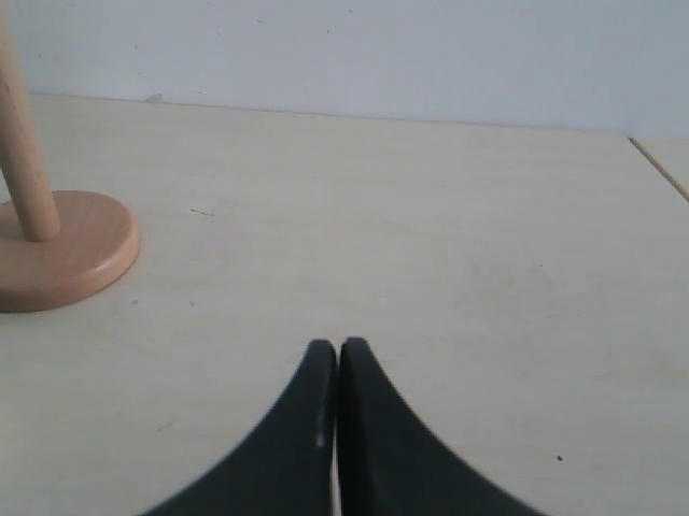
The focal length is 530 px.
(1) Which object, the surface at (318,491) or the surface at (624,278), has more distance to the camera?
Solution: The surface at (624,278)
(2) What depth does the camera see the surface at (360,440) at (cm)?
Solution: About 8 cm
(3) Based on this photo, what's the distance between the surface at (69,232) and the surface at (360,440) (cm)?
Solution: About 39 cm
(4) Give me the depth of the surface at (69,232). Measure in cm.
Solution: About 40 cm
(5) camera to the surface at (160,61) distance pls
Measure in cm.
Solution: About 64 cm
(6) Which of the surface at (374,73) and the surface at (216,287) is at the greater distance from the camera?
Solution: The surface at (374,73)
